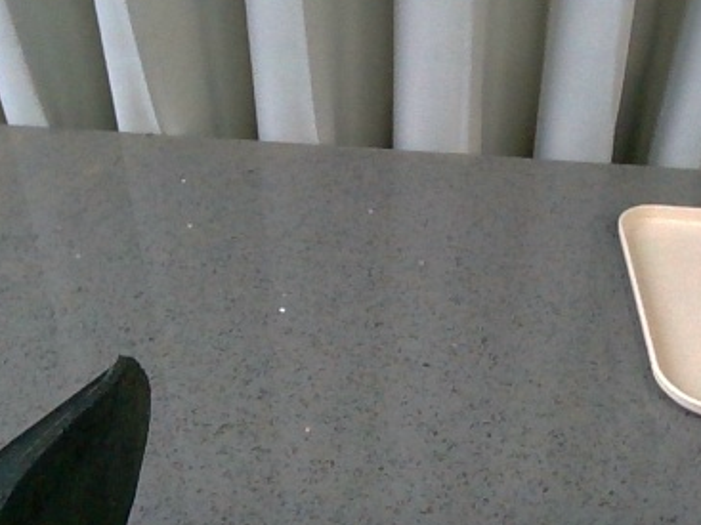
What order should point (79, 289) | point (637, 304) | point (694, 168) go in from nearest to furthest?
point (637, 304), point (79, 289), point (694, 168)

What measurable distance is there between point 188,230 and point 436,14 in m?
0.264

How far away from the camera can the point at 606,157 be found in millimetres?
683

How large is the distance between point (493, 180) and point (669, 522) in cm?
34.9

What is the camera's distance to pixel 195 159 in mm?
688

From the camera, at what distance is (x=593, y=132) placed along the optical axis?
0.662m

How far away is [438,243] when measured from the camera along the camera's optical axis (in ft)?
1.844

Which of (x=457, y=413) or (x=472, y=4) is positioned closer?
(x=457, y=413)

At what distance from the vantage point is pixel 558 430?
1.333 ft

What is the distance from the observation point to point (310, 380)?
0.442 meters

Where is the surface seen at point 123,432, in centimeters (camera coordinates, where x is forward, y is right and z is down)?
(9.3, -2.7, 2.0)

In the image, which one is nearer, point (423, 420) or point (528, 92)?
point (423, 420)

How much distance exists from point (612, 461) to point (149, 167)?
461 mm

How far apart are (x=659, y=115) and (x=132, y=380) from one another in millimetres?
658

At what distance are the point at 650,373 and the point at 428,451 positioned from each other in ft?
0.479

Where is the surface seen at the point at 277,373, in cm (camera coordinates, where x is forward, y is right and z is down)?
(44.9, -4.2, 6.4)

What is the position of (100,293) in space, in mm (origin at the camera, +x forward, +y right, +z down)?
(518, -167, 20)

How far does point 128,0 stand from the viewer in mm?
629

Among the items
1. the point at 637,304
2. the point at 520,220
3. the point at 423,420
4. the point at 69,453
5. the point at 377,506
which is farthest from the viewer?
the point at 520,220

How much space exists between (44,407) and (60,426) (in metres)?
0.374

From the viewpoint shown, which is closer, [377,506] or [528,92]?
[377,506]

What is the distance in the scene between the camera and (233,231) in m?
0.582

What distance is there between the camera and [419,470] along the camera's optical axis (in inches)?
15.20
